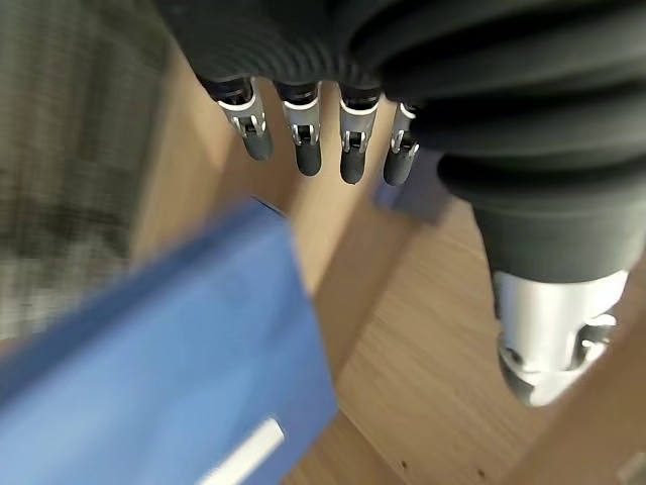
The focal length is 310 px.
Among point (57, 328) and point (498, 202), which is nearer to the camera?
point (498, 202)

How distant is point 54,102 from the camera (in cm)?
53.6

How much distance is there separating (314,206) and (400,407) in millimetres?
474

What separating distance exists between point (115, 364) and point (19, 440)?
4.6 cm

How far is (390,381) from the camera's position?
0.662m

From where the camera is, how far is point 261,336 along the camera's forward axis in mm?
228

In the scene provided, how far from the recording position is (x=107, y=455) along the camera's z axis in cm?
17.8

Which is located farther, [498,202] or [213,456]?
[213,456]

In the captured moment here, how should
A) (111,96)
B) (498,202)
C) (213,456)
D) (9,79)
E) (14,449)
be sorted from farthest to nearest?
(111,96) → (9,79) → (213,456) → (14,449) → (498,202)

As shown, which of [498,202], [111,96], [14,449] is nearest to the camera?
[498,202]

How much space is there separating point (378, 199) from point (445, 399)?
396 mm

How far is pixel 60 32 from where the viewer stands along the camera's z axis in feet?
1.638

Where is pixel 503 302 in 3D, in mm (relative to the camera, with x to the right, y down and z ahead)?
(47, 12, 88)

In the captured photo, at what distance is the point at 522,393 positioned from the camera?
0.348ft

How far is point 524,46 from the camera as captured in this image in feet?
0.140

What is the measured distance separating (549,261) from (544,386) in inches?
2.04

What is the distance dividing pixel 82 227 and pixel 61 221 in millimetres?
36

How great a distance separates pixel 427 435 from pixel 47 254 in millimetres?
835

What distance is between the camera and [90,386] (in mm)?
153

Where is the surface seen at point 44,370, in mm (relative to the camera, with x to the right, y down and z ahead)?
(-129, 50, 143)

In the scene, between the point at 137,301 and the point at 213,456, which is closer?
the point at 137,301

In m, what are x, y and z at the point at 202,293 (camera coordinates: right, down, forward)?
(-0.070, 0.018, 0.174)

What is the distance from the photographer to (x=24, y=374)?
144mm
